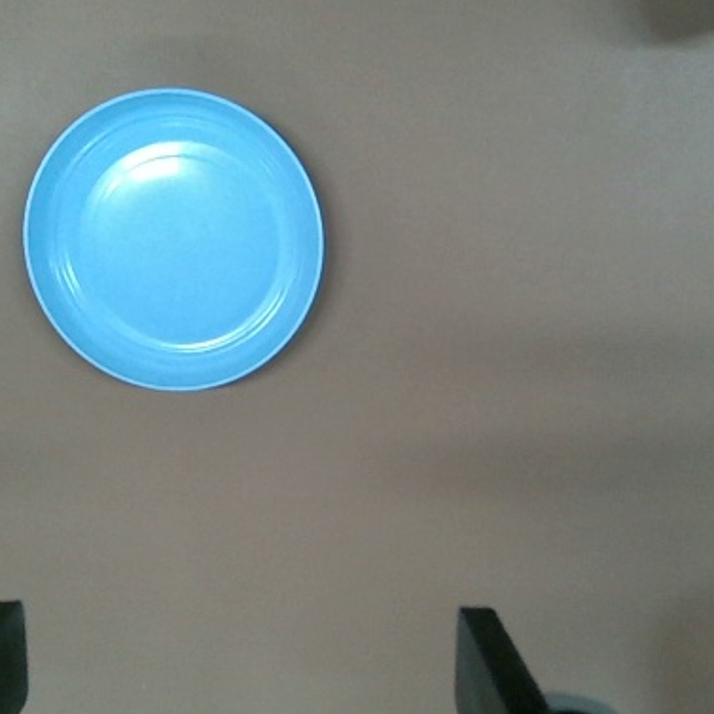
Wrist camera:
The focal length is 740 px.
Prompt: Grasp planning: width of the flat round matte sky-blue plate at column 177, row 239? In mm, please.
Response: 201 mm

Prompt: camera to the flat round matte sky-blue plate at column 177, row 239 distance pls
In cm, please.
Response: 50.2 cm

